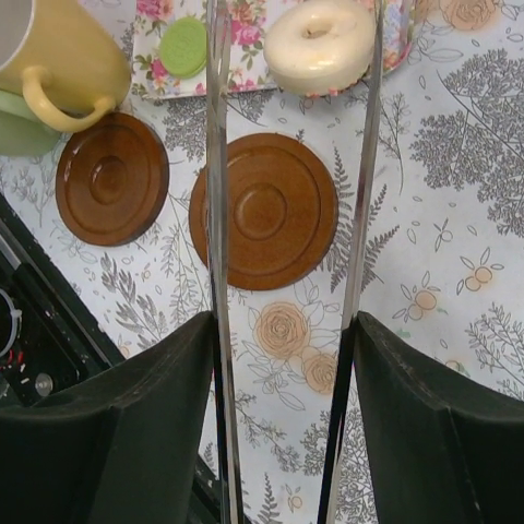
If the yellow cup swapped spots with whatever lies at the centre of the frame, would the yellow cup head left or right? Right
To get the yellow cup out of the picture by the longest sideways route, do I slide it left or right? Right
